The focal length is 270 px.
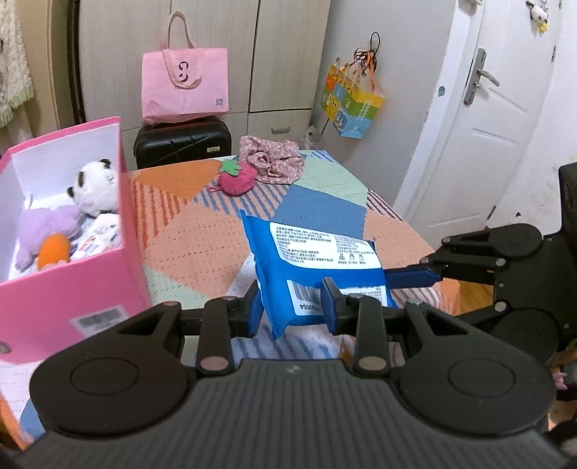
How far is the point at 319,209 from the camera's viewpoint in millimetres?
381

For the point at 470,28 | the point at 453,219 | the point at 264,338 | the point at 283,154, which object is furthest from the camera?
the point at 453,219

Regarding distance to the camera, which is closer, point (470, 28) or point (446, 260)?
point (446, 260)

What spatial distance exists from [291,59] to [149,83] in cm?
61.7

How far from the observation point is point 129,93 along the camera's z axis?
0.779m

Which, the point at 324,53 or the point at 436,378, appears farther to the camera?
the point at 324,53

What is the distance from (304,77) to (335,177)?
881mm

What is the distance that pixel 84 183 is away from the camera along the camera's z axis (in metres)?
0.252

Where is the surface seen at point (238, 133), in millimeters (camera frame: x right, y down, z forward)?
(-233, -400, 1143)

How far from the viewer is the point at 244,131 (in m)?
1.153

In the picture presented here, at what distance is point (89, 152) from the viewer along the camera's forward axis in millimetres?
305

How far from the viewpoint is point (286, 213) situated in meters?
0.365

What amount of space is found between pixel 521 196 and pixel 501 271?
5.172 ft

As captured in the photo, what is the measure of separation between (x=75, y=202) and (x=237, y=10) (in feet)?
3.063

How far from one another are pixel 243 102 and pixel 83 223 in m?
0.933

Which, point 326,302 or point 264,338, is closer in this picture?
point 326,302

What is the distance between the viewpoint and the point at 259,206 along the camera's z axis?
0.368m

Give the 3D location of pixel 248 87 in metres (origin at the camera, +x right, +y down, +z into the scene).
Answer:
(-0.178, -0.569, 1.021)

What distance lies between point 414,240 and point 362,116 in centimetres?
65.5

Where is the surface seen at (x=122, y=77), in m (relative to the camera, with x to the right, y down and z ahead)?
(-0.607, -0.525, 0.724)

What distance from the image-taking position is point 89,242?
23.6 centimetres

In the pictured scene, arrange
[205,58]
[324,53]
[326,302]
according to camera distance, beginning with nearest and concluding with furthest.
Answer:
[326,302] → [205,58] → [324,53]

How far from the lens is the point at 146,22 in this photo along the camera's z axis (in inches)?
25.09
